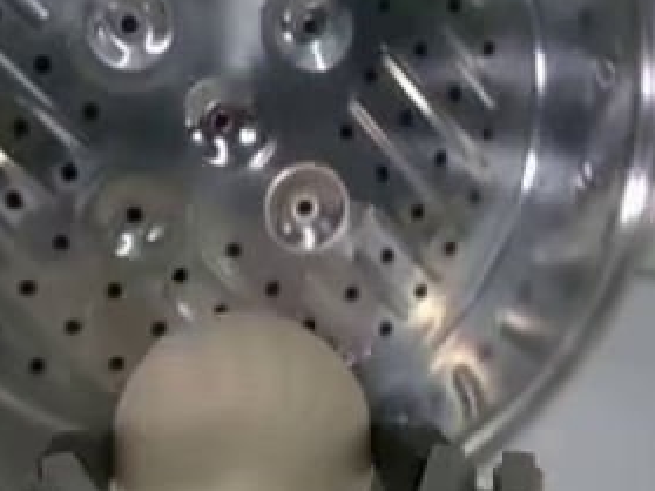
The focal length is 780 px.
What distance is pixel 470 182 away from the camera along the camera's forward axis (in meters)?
0.355

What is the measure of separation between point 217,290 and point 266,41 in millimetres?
104

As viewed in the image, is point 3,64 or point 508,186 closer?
point 3,64

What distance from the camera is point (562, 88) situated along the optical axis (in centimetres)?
33.5

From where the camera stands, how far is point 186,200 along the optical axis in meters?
0.318

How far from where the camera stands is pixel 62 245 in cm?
30.6

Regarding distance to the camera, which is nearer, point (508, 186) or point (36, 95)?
point (36, 95)

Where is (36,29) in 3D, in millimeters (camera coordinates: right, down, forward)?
(-110, -82, 284)

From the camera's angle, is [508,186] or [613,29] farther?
[508,186]

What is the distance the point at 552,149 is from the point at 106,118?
0.609 feet

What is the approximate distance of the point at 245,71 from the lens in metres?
0.315

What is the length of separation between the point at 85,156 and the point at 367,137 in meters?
0.119

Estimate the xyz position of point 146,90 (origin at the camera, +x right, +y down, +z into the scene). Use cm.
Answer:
(-7.3, -6.2, 30.4)

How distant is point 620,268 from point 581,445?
351mm

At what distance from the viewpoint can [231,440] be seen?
0.226m

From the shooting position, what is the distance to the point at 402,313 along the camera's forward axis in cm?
35.6

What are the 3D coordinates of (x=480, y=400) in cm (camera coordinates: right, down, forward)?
(5.8, 6.1, 31.0)

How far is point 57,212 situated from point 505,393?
19.0 cm

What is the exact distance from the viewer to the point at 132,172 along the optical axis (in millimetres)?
308

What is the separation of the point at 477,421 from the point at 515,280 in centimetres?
6.8

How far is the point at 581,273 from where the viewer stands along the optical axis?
0.317 meters
